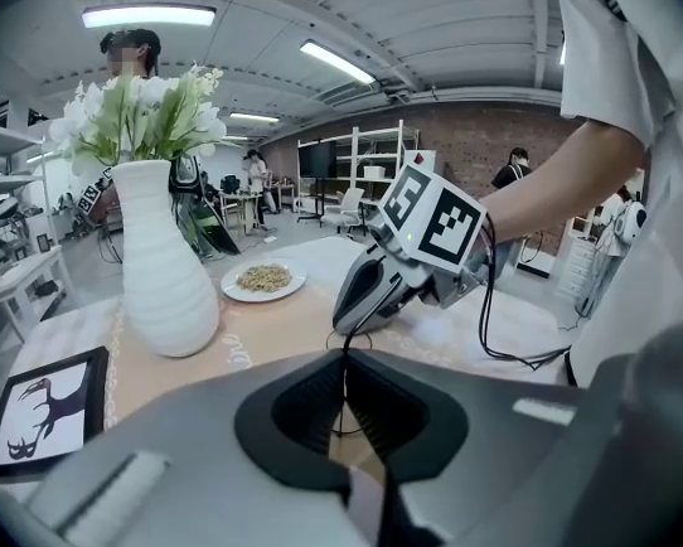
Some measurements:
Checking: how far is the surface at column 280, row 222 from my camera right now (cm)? 398.8 cm
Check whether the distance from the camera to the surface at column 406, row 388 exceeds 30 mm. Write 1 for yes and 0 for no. 1
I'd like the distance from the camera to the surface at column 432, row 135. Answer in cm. 268.2 cm
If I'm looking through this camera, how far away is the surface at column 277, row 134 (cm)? 465.3 cm
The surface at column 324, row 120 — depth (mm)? 3832 mm
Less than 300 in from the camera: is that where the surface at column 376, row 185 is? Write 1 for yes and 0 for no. 1
